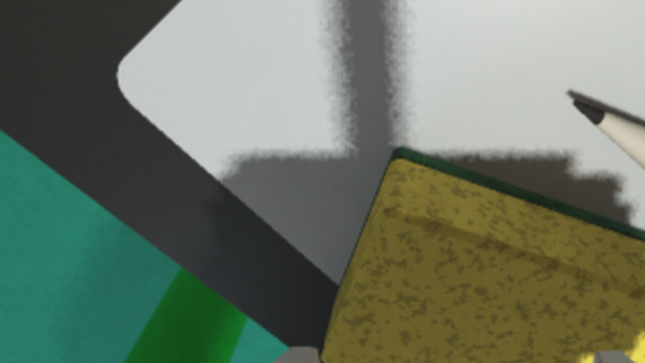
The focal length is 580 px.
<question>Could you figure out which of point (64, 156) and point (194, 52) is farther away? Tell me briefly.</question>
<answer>Point (64, 156), I'd say.</answer>
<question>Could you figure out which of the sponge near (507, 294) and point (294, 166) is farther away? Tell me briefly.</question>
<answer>Point (294, 166), I'd say.</answer>
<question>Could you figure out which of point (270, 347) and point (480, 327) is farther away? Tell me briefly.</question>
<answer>Point (270, 347), I'd say.</answer>
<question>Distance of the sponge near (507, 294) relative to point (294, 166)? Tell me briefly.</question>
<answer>That's roughly 7.6 centimeters.</answer>
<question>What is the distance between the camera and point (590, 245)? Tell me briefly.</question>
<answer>Roughly 15.6 centimeters.</answer>
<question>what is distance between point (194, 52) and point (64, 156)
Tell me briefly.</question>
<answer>Around 6.1 centimeters, point to point.</answer>
